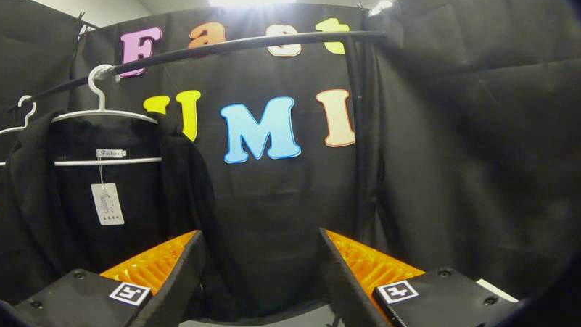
Prompt: Need the farther of pixel (421, 89) and pixel (144, 64) from the camera.
1) pixel (144, 64) 2) pixel (421, 89)
Response: 2)

Prompt: Tell me how far into the scene pixel (385, 98) sits, measured from the camera.
1) 51.5 centimetres 2) 102.8 centimetres 3) 205.1 centimetres
Response: 2)

Prompt: Camera distance of pixel (307, 124)?
1) 104.3 centimetres 2) 53.6 centimetres
Response: 1)

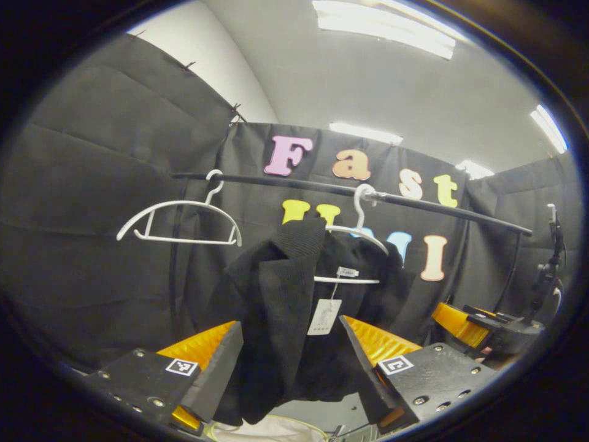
Prompt: Need the farther of pixel (394, 256) and pixel (269, 252) from the camera.
1) pixel (394, 256) 2) pixel (269, 252)
Response: 1)

Prompt: Tell me how far into the scene pixel (421, 199) sits, measured from the camera.
1) 26.0 centimetres 2) 61.5 centimetres 3) 40.0 centimetres 4) 94.5 centimetres
Response: 4)

Prompt: Camera distance of pixel (353, 353)?
1) 21.4 centimetres 2) 8.8 centimetres 3) 5.6 centimetres 4) 13.7 centimetres
Response: 2)

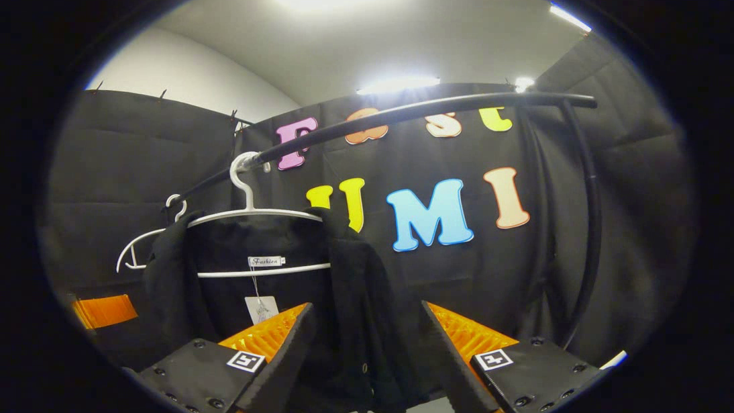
Prompt: Need the farther of pixel (327, 80) and pixel (328, 123) from the camera.
1) pixel (328, 123) 2) pixel (327, 80)
Response: 2)

Prompt: Tell me how far into the scene pixel (334, 144) sits, measured from the camera.
1) 571.9 centimetres 2) 112.7 centimetres 3) 332.8 centimetres 4) 193.7 centimetres
Response: 2)

Prompt: Camera distance of pixel (218, 311)?
1) 34.6 centimetres 2) 22.8 centimetres
Response: 2)

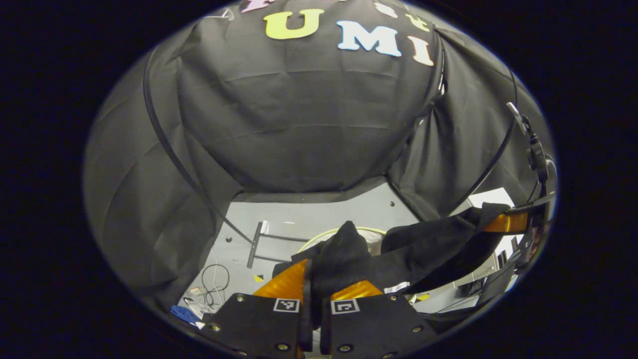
Prompt: Tell me how far into the scene pixel (316, 281) sits, measured from the camera.
1) 4.8 centimetres 2) 8.5 centimetres
Response: 2)

Prompt: Camera distance of pixel (308, 284)?
1) 8.2 centimetres 2) 13.2 centimetres 3) 5.1 centimetres 4) 21.4 centimetres
Response: 1)

